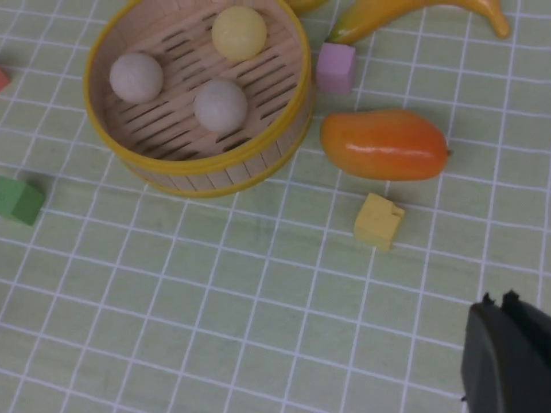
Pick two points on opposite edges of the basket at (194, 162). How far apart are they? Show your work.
Actual size ~ 22.1 cm
Edge pixels: (84, 98), (313, 98)
Size in pixels = 313 - 84 = 229 px
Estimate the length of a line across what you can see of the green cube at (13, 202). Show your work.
Actual size ~ 3.9 cm
Edge pixels: (6, 218), (23, 181)
Size in pixels = sqrt((23 - 6)**2 + (218 - 181)**2) = 41 px
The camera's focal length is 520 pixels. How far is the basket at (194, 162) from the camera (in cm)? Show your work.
Depth = focal length * actual size / size in pixels = 520 * 22.1 / 229 = 50.2 cm
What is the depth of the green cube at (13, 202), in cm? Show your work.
Depth = focal length * actual size / size in pixels = 520 * 3.9 / 41 = 49.5 cm
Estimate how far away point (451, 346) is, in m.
0.443
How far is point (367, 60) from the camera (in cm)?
55.3
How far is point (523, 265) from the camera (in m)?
0.459
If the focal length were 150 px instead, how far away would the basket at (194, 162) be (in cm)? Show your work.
Depth = focal length * actual size / size in pixels = 150 * 22.1 / 229 = 14.5 cm
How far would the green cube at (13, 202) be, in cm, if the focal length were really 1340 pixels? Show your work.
Depth = focal length * actual size / size in pixels = 1340 * 3.9 / 41 = 127.5 cm
